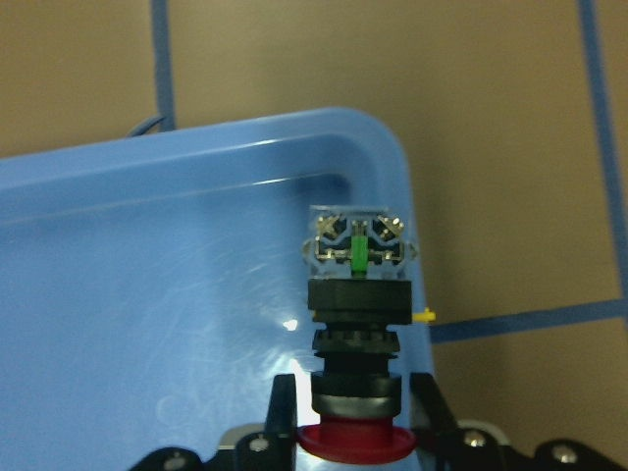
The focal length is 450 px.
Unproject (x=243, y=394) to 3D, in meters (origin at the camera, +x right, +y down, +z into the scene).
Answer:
(-0.037, 0.081, 0.234)

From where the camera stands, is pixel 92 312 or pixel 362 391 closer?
pixel 362 391

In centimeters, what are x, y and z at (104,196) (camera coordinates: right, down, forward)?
(-10.9, -2.1, 23.5)

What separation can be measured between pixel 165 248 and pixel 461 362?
6.62 inches

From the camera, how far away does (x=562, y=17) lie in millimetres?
258

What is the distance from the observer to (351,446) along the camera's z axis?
129 millimetres

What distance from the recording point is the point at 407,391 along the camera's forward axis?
0.164 metres

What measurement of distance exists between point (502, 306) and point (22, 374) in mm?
257

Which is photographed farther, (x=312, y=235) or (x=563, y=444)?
(x=312, y=235)

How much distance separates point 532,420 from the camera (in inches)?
9.41

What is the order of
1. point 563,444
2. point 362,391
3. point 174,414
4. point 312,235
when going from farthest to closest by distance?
1. point 174,414
2. point 312,235
3. point 362,391
4. point 563,444

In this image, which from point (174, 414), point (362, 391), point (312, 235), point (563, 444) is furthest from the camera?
point (174, 414)

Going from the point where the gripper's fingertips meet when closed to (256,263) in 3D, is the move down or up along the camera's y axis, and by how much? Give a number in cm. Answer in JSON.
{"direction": "up", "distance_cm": 4.4}

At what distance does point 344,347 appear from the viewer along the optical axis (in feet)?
0.455

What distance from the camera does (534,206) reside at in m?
0.249

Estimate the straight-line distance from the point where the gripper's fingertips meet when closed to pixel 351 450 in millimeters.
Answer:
33

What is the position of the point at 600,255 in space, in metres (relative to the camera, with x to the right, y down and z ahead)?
(0.154, 0.010, 0.246)

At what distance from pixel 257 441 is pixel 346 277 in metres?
0.054

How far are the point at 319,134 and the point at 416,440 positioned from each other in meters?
0.140

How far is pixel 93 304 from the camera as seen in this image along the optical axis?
24.0 centimetres

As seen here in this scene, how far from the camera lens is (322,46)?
256mm

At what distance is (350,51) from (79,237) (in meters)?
0.180

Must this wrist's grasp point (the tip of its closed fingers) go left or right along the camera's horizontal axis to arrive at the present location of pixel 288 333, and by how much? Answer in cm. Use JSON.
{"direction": "left", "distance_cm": 2.7}

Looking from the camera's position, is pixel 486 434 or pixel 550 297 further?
pixel 550 297

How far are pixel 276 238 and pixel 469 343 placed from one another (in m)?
0.117

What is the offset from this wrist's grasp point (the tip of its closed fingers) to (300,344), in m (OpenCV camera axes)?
(-0.021, -0.002, 0.075)

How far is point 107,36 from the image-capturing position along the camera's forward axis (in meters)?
0.256
